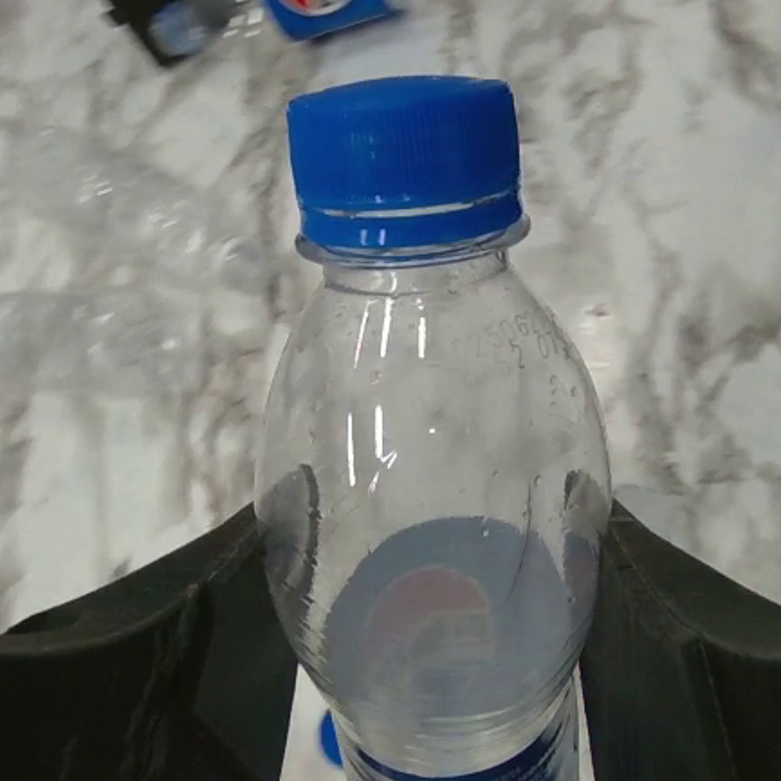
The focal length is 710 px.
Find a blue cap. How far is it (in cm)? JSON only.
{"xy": [386, 148], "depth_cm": 8.2}
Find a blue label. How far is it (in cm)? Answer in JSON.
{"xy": [314, 0], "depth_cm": 43.6}
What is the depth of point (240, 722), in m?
0.097
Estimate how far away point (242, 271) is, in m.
0.406
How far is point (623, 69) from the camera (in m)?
0.397
